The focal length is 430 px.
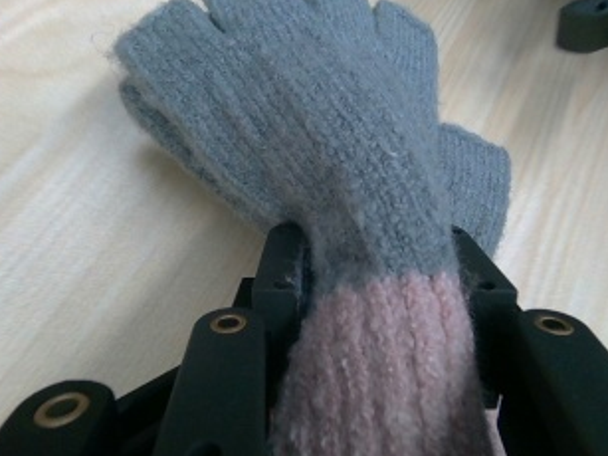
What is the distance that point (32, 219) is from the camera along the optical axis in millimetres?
123

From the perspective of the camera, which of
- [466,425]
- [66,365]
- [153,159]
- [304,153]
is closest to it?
[466,425]

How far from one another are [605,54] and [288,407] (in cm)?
23.7

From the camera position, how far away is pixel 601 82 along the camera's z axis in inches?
7.88

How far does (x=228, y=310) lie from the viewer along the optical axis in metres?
0.07

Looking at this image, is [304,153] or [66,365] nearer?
[304,153]

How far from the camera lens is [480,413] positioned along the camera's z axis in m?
0.07

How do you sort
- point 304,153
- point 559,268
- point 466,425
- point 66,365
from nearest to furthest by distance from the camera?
point 466,425 < point 304,153 < point 66,365 < point 559,268

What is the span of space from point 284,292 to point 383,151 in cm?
3.4

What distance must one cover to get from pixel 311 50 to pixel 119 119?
7.3 centimetres

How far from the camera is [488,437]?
65 mm

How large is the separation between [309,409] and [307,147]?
0.163 ft

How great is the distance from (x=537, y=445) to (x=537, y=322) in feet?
0.06

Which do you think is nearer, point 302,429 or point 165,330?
point 302,429

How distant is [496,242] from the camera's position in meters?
0.11

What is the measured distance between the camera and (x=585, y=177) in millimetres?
179

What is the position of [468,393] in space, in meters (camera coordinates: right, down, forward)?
(0.026, 0.026, 0.066)

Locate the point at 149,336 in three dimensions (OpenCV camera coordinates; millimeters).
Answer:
(-43, 30, 122)

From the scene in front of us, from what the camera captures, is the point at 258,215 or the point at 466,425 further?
the point at 258,215

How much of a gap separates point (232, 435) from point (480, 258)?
0.189 feet

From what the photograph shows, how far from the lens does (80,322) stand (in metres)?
0.12

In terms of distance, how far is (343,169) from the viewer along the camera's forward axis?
84 mm

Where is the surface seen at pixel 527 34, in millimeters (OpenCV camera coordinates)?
(107, -92, 198)
